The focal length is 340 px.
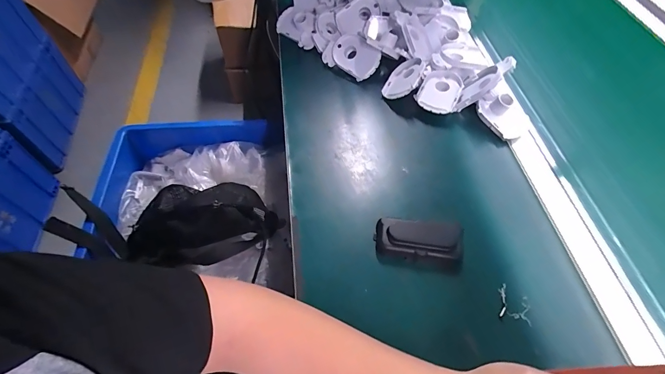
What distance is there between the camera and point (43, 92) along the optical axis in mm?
1220

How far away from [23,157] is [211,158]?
83.4 cm

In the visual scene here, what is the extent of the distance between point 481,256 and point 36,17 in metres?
1.664

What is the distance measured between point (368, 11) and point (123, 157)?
23.40 inches

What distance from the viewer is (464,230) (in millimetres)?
432

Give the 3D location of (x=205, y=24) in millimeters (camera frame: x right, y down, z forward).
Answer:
(-568, -725, 1503)

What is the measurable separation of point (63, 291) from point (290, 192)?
29.0cm

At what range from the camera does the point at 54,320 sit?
20.0 cm

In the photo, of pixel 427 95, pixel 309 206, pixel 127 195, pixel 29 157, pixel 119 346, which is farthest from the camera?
pixel 29 157

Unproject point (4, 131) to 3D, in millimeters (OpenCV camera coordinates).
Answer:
(-1002, -169, 1029)

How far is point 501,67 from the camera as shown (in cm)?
49.7

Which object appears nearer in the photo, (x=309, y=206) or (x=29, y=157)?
(x=309, y=206)

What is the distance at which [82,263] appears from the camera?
231 mm

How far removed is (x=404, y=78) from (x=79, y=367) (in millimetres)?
543

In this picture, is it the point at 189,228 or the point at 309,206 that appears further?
the point at 189,228

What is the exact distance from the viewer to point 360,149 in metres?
0.516

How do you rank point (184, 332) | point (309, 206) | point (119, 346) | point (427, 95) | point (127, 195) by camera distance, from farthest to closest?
point (127, 195)
point (427, 95)
point (309, 206)
point (184, 332)
point (119, 346)

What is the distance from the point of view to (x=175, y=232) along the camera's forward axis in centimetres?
58.3

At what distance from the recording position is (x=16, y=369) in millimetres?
173

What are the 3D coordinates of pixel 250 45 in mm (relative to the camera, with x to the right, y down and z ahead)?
(-290, -502, 1194)

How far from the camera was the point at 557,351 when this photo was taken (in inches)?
14.23

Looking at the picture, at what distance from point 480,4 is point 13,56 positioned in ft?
5.364

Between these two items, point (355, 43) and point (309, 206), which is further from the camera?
point (355, 43)
